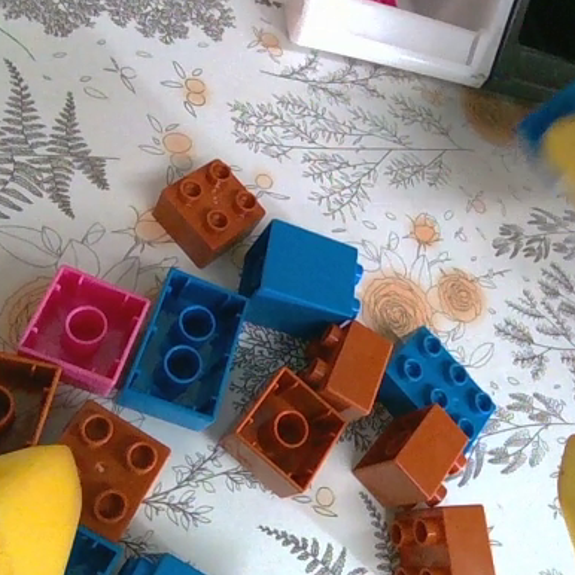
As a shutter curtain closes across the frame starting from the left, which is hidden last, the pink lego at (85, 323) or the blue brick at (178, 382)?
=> The blue brick
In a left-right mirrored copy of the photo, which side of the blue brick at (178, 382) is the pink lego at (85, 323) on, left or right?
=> Right
